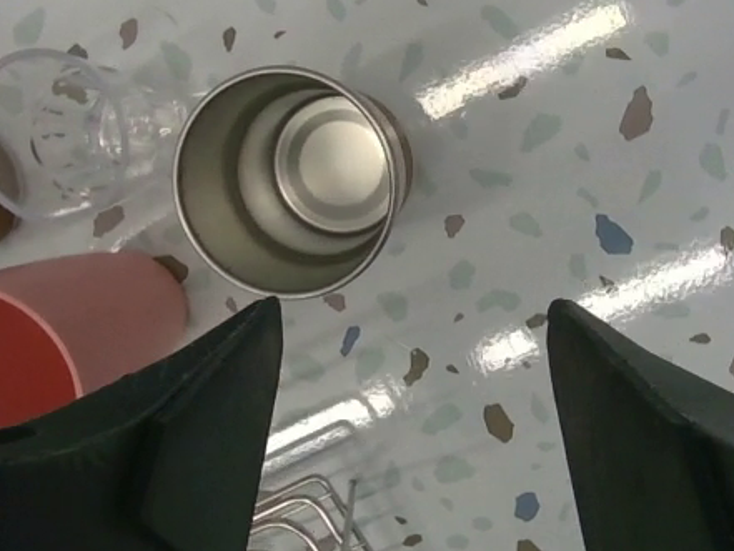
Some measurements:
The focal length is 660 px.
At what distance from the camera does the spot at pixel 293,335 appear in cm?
Somewhere near 32.1 centimetres.
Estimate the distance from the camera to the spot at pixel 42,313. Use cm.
Close to 22.4 centimetres.
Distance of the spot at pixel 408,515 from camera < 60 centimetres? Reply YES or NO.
YES
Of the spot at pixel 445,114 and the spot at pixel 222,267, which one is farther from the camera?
The spot at pixel 445,114 sits farther back.
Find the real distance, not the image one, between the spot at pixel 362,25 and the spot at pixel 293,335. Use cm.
Looks like 14.7 centimetres.
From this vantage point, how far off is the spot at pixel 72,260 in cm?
About 27.2 centimetres.
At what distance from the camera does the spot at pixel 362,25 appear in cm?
Depth: 28.0 centimetres.
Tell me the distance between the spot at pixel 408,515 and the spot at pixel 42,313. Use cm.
Somewhere around 19.8 centimetres.
